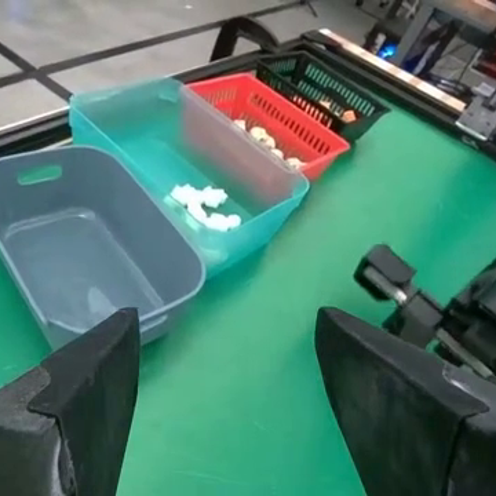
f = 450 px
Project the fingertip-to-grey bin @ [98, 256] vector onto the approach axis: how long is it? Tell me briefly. Around 22.4 centimeters forward.
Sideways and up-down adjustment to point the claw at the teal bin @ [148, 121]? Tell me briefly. Shift it 5.2 centimeters left and 2.5 centimeters up.
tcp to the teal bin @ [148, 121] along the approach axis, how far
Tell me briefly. Around 37.6 centimeters forward.
